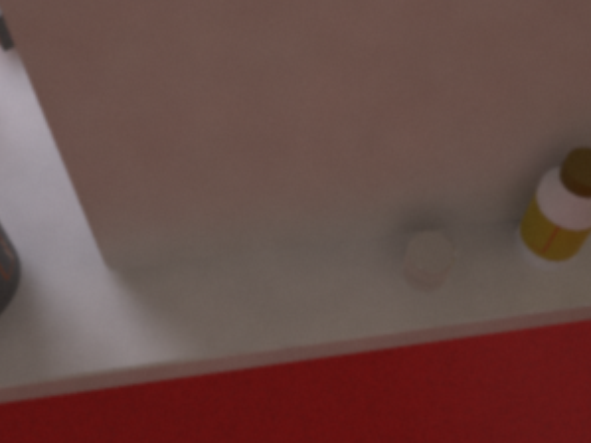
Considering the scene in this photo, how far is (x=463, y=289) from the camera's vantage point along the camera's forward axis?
0.531 meters

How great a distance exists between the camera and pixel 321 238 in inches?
21.26

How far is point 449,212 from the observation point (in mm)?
535

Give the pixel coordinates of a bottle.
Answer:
(564, 210)

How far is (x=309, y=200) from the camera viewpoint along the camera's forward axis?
1.619 ft

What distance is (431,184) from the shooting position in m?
0.499

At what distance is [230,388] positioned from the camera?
1.138 meters

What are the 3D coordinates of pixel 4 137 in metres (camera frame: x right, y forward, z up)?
(-0.224, 0.590, 0.065)

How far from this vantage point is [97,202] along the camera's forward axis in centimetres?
46.0

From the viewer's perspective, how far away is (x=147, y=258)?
528mm

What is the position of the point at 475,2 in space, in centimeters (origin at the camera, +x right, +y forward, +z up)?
(8.7, 35.6, 10.5)
